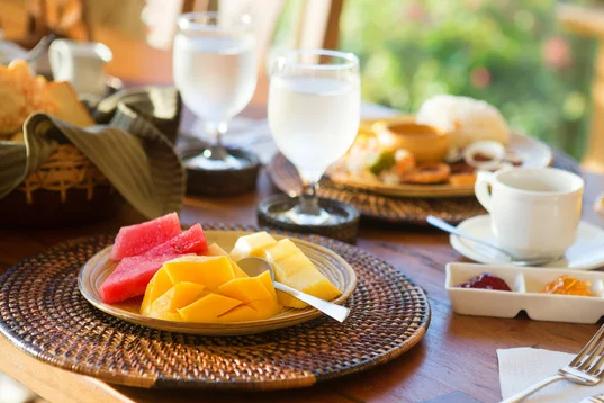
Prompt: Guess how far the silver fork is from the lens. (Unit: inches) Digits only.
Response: 40.2

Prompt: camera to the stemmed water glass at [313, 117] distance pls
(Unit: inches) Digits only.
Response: 49.9

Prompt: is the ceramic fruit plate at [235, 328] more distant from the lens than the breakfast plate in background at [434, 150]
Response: No

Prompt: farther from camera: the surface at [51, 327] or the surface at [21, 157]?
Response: surface at [21, 157]

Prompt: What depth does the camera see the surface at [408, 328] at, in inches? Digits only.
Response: 42.1

